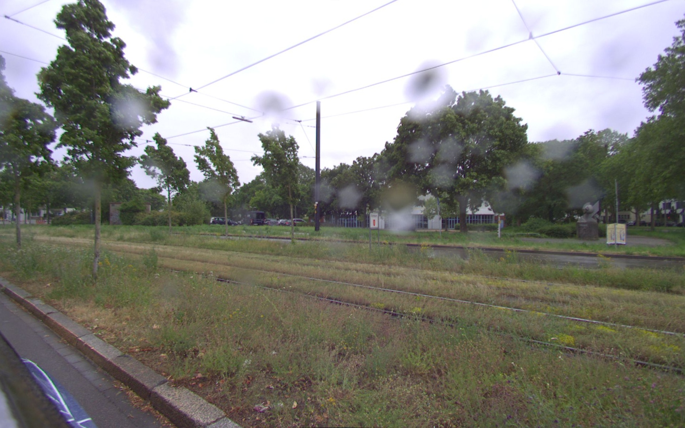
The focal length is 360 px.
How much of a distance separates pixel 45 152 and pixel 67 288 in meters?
9.52

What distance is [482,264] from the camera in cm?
1005

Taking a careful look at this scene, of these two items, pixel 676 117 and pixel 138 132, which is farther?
pixel 676 117

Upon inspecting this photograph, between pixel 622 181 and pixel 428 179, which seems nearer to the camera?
pixel 428 179

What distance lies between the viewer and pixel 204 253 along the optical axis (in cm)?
1514

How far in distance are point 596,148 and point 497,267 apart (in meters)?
66.9

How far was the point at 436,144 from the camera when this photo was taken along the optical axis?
2881 centimetres

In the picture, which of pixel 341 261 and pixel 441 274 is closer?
pixel 441 274

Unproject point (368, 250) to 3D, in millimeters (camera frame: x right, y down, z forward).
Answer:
(1216, 1448, 14080)

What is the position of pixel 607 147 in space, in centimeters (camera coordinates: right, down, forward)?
(4907, -1153, 6476)

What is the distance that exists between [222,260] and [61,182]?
55487mm

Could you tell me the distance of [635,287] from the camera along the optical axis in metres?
7.58

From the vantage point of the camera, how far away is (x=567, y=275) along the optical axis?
8544mm

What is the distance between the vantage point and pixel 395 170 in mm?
33610

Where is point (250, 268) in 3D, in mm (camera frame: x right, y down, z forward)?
(-2442, 1518, 10001)

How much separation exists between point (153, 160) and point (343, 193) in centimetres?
2591

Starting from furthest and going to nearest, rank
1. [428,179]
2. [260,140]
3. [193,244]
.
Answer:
1. [428,179]
2. [193,244]
3. [260,140]

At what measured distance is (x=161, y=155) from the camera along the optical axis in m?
24.1

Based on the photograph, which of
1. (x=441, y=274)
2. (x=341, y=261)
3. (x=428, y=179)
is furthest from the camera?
(x=428, y=179)

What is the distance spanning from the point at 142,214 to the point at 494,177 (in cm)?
4278

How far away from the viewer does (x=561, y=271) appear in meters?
8.70

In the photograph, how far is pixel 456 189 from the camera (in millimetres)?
26381

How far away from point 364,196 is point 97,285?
39.3 meters
